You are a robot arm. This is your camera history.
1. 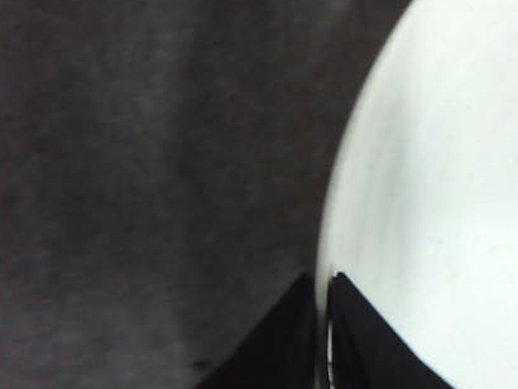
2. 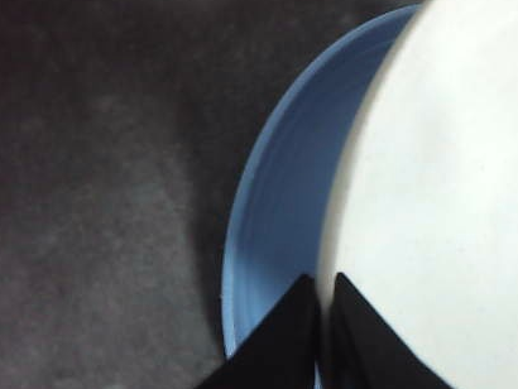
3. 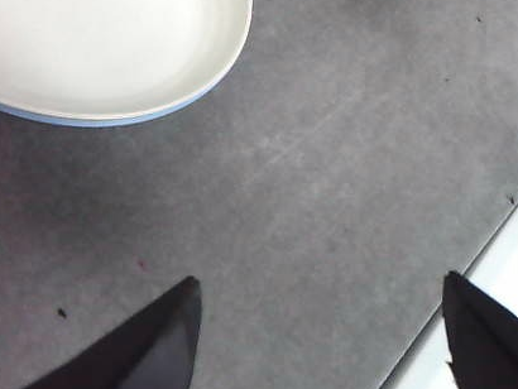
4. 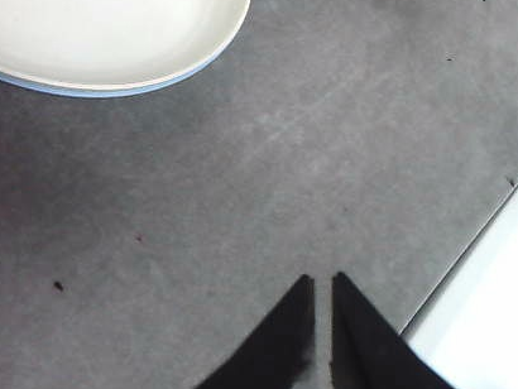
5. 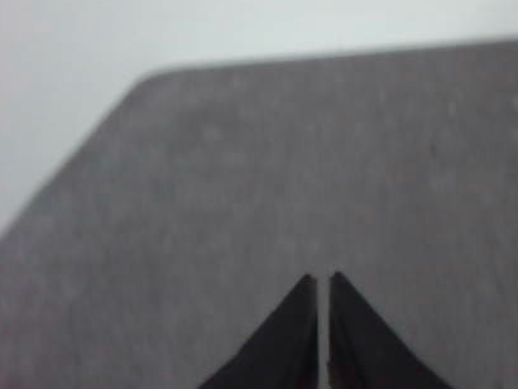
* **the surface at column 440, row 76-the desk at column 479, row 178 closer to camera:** desk at column 479, row 178
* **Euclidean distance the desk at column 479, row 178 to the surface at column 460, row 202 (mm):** 37
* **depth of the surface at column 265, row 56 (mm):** 741
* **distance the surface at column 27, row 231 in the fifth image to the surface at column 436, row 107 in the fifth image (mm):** 385
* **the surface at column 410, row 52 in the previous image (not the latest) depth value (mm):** 416
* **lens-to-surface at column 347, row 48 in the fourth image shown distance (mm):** 394
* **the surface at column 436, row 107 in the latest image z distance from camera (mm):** 557
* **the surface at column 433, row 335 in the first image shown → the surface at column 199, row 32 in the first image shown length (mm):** 92
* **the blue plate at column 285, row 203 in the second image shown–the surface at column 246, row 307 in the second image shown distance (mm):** 36
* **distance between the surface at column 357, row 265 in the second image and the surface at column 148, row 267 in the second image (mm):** 87
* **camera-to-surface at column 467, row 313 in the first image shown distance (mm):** 140
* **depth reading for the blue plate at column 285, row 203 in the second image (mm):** 196
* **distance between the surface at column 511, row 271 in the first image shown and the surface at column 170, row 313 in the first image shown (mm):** 85
